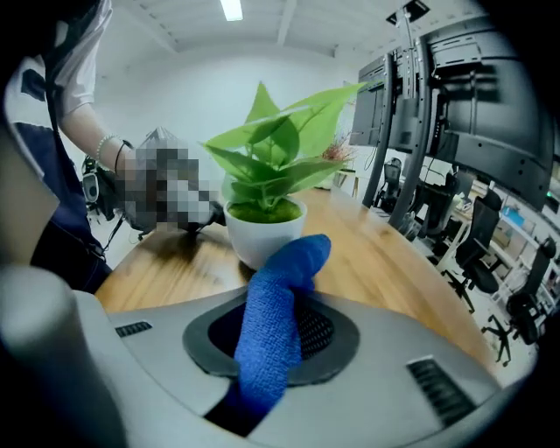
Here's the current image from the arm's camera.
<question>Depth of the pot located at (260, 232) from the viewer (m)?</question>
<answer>0.124</answer>
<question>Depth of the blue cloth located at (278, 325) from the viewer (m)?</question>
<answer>0.065</answer>
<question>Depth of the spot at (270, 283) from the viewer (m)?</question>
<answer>0.080</answer>
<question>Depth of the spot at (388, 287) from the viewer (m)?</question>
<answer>0.149</answer>
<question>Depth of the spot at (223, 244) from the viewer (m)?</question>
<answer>0.212</answer>
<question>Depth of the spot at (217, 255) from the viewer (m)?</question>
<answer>0.188</answer>
